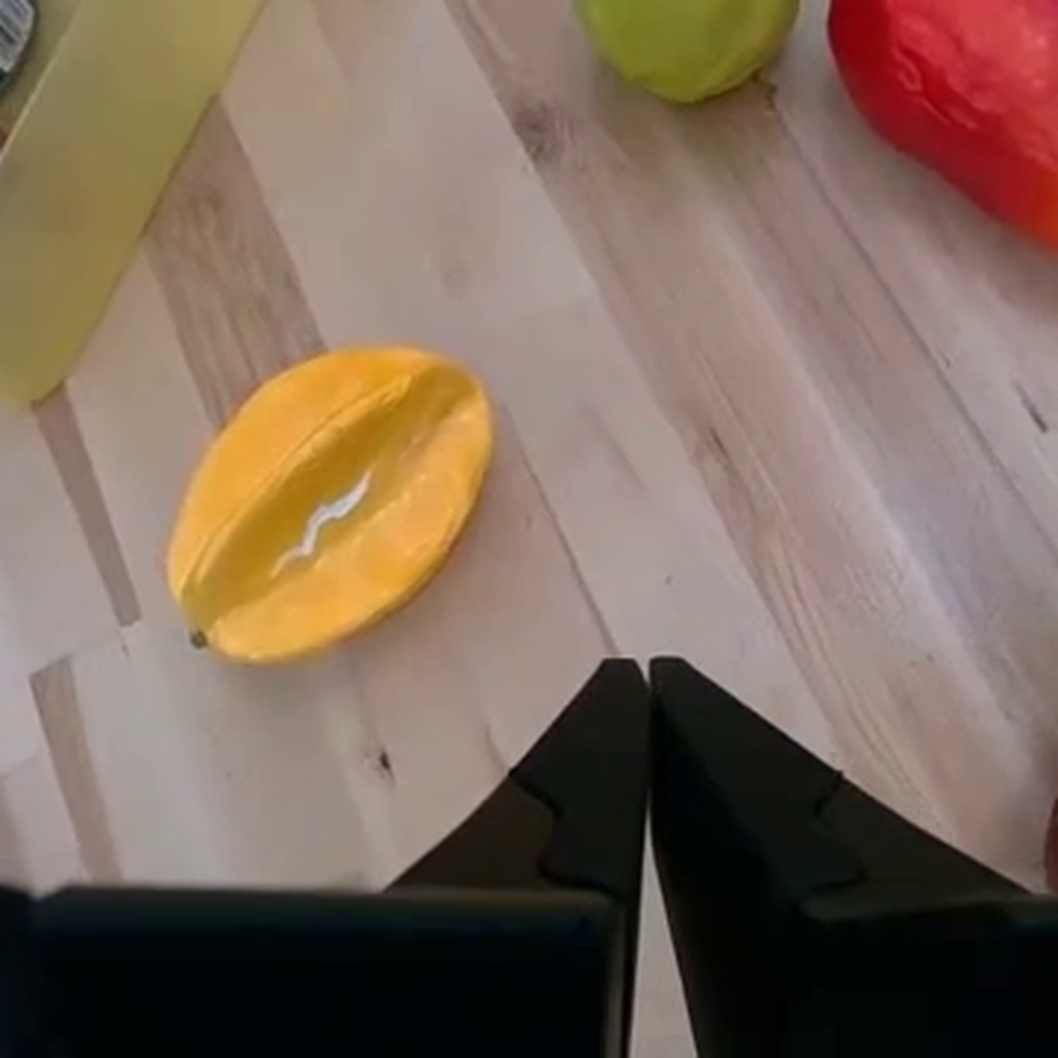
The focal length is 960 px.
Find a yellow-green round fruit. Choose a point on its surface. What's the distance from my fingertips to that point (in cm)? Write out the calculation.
Where the fingertips would meet: pixel (642, 696), depth ≈ 10.9 cm
Yellow-green round fruit: pixel (686, 45), depth ≈ 27.2 cm
Forward = object depth - fingertip depth = 27.2 - 10.9 = 16.3 cm
Right of the fingertips ≈ 2.8 cm
Down from the fingertips ≈ -15.8 cm
Straight-line distance = √(forward² + right² + down²) = √(16.3² + 2.8² + (-15.8)²) = 22.9 cm
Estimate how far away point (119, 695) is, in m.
0.30
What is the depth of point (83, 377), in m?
0.33
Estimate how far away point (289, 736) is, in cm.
29.0
